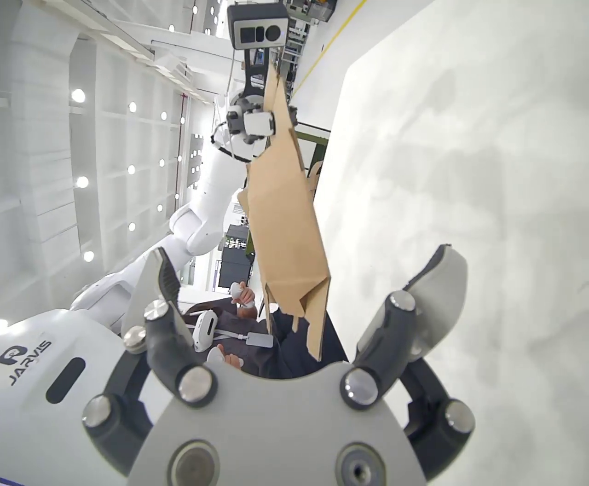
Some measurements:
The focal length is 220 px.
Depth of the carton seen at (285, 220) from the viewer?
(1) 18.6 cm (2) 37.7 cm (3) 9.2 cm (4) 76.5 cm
1
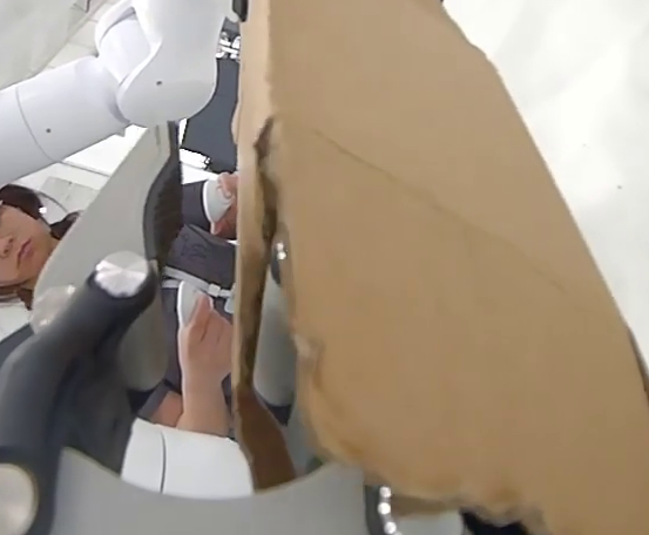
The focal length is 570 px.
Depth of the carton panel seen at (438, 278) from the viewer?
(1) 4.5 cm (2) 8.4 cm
2
